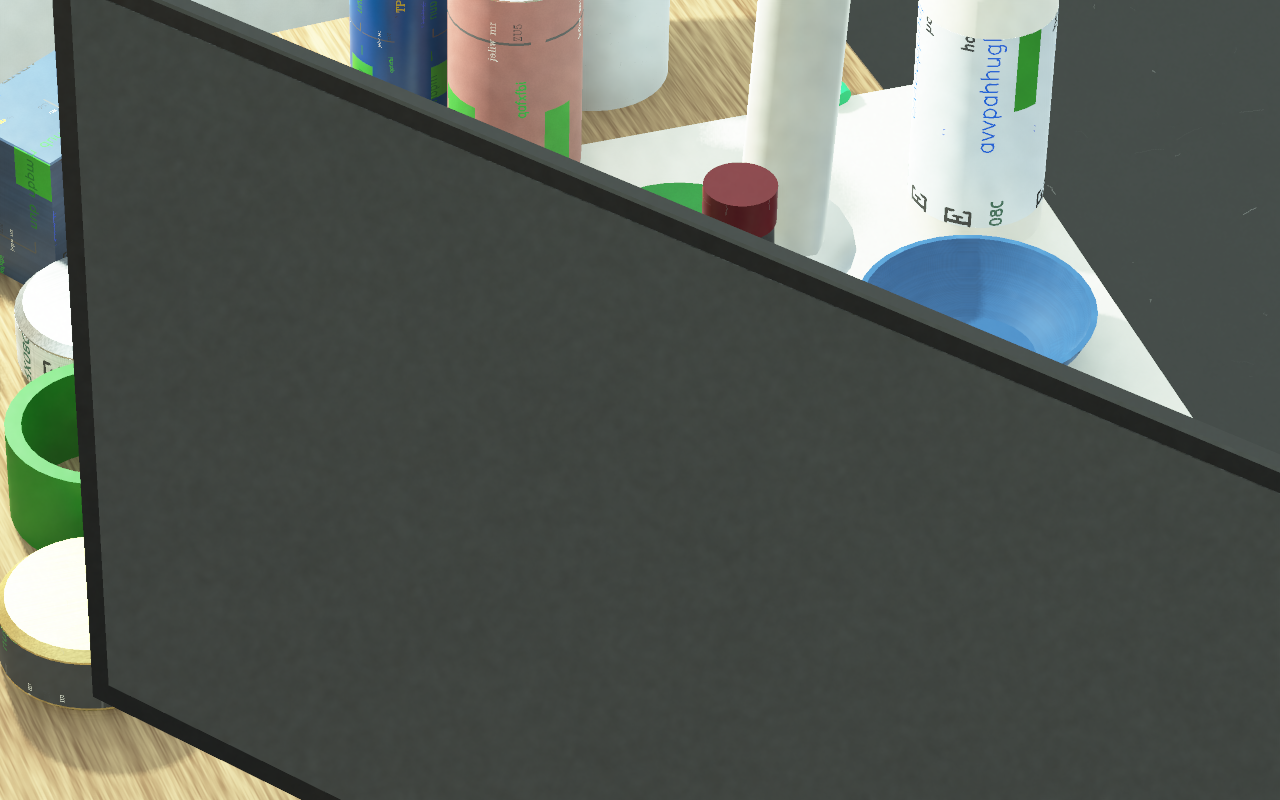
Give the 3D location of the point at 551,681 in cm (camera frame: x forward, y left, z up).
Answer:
(193.8, 3.2, -10.3)

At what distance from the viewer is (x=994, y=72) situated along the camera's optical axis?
8.246 ft

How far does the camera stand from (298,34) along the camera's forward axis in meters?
2.717

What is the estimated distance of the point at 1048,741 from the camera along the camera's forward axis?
5.907 ft

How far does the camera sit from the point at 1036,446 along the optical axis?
1.731 metres

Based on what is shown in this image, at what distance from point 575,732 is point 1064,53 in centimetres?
235.5

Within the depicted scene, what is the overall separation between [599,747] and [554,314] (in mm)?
190

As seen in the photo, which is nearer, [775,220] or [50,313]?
[775,220]

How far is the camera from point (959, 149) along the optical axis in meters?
2.544

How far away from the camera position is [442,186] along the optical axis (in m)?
1.833

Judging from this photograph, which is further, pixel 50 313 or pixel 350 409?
pixel 50 313

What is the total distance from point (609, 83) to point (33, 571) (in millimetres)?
480

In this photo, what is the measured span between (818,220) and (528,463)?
520 millimetres

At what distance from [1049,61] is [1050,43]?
1.1 centimetres

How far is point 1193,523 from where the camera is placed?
1.708 metres

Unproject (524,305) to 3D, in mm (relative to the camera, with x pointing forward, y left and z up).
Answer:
(1841, 40, 33)

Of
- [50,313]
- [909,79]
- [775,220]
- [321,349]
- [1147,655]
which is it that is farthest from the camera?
[909,79]

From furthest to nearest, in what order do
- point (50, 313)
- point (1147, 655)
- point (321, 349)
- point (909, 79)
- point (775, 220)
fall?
point (909, 79)
point (50, 313)
point (775, 220)
point (321, 349)
point (1147, 655)

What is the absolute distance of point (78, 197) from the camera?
6.407ft

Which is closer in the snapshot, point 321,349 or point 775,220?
point 321,349

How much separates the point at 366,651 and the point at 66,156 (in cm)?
21.8

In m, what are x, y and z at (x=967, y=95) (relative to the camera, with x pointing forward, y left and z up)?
(2.523, -0.156, 0.145)

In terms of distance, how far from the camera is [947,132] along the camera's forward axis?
2.541 meters
